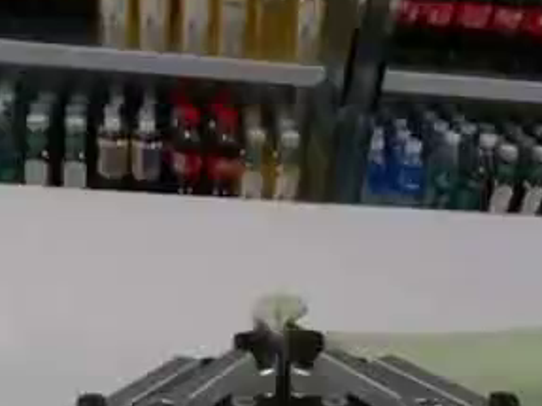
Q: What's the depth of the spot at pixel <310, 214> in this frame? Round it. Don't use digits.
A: fifty-two centimetres
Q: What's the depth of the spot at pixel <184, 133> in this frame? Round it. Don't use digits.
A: one hundred twenty-four centimetres
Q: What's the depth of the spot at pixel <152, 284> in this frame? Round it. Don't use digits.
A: forty-one centimetres
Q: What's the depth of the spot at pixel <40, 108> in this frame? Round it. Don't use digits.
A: one hundred twenty-three centimetres
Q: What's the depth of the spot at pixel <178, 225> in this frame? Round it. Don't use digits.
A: forty-eight centimetres
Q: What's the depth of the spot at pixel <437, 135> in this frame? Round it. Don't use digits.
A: one hundred thirty-seven centimetres
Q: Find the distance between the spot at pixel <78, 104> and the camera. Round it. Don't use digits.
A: one hundred twenty-eight centimetres
